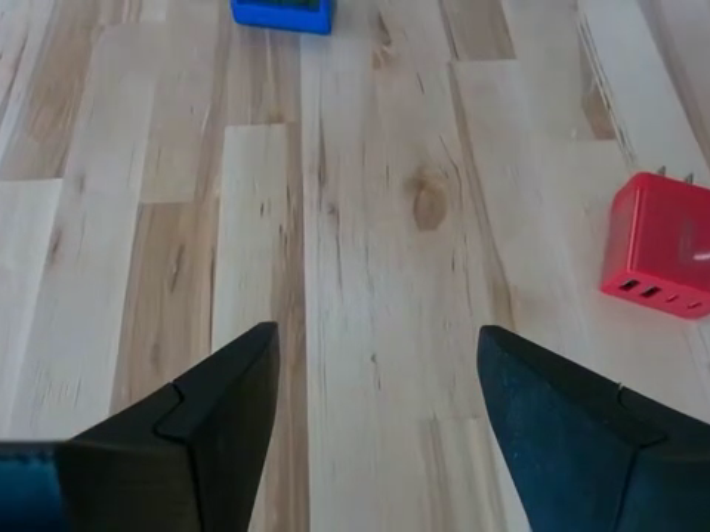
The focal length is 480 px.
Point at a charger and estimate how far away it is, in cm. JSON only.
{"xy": [670, 246], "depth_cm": 21.2}
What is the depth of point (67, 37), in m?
0.307
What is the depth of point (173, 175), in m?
0.263
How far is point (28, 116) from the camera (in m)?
0.282
